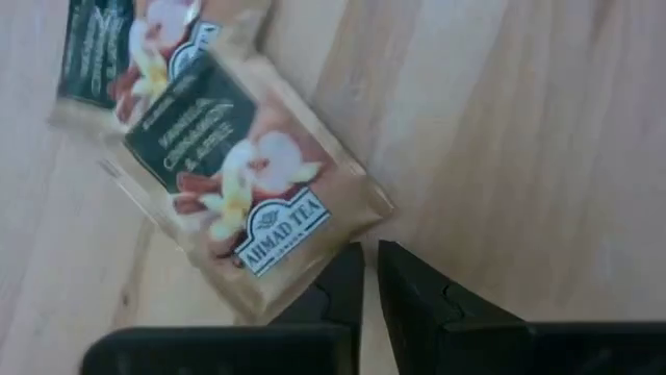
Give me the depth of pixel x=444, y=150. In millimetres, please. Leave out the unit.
102
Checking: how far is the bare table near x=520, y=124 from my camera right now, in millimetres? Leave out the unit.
96
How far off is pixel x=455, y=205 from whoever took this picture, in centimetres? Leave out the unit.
10.3
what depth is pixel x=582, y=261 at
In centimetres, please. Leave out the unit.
9.5
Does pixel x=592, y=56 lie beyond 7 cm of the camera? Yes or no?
yes
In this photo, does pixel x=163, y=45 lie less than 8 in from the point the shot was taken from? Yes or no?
yes
